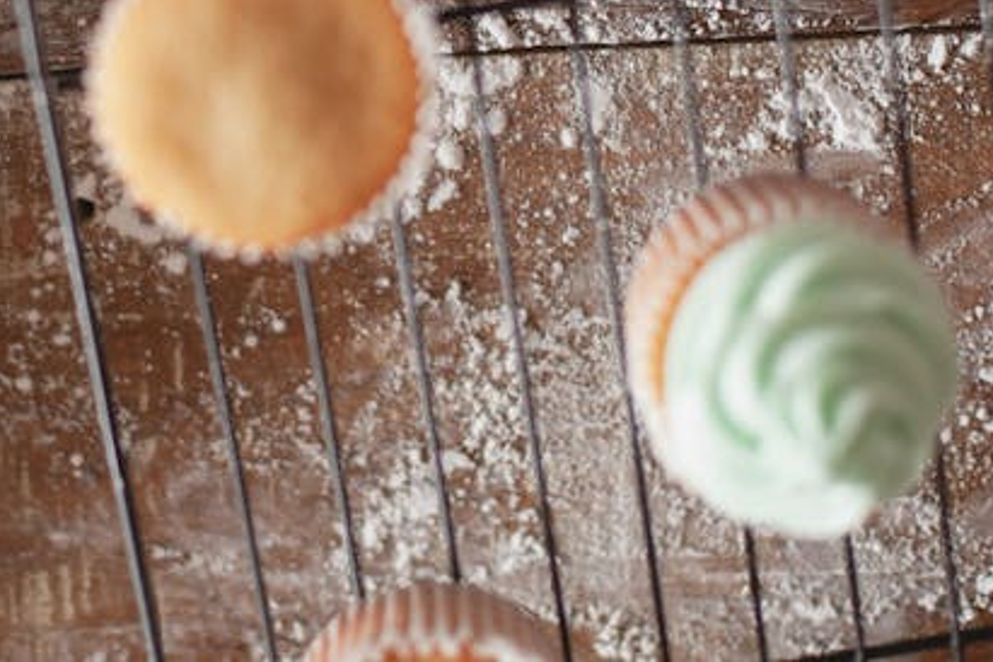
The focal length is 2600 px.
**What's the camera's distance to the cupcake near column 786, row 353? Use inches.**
about 18.4in

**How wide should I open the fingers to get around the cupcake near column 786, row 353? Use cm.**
about 6.6cm

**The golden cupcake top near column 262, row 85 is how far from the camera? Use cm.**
about 47.4cm

